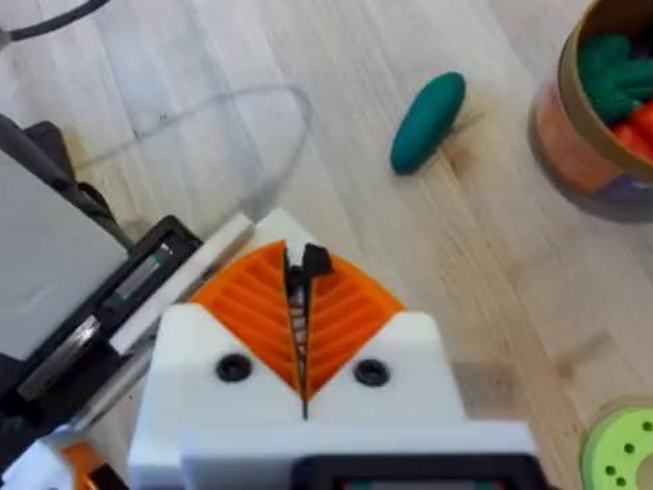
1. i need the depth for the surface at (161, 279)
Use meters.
0.186
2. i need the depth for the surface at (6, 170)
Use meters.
0.147
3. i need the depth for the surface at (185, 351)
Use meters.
0.141
